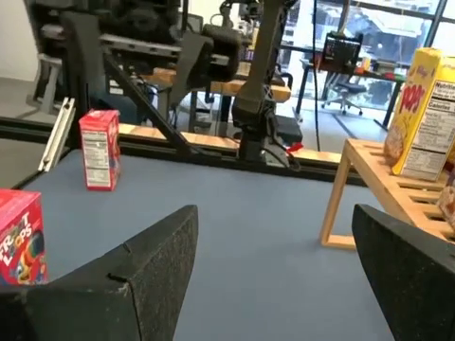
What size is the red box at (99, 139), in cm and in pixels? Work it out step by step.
Physical size ≈ 12.9 cm
Edge pixels: (98, 110), (102, 189)
Size in pixels = √((102 - 98)² + (189 - 110)²) = 79 px
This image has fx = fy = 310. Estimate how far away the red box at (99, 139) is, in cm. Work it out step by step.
Distance = focal length × physical size / size in pixels = 310 × 12.9 / 79 = 50.6 cm
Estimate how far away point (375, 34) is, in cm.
414.7
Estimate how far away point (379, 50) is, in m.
4.22
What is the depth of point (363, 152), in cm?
37.7
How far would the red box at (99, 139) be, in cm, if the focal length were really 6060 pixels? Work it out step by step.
Distance = focal length × physical size / size in pixels = 6060 × 12.9 / 79 = 989.5 cm
